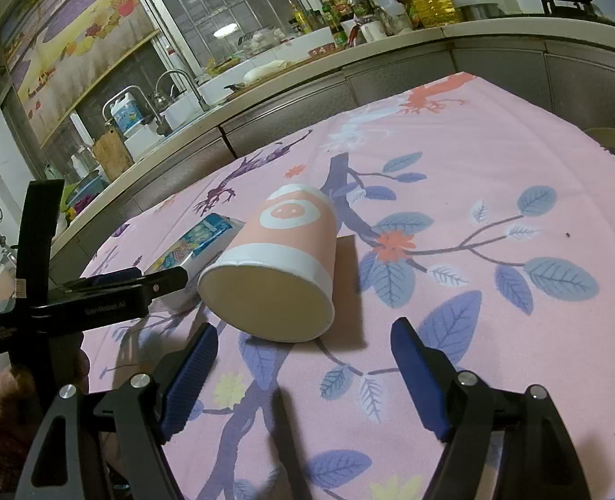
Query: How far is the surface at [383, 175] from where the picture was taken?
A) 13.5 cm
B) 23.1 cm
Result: B) 23.1 cm
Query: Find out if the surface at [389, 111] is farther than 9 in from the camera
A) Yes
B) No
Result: A) Yes
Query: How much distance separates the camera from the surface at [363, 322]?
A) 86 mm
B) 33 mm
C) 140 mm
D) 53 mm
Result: C) 140 mm
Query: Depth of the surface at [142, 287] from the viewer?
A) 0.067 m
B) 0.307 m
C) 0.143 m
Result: C) 0.143 m
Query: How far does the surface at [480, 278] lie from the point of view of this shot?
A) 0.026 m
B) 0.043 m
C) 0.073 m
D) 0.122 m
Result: D) 0.122 m
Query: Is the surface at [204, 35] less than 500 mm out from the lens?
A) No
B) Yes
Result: A) No
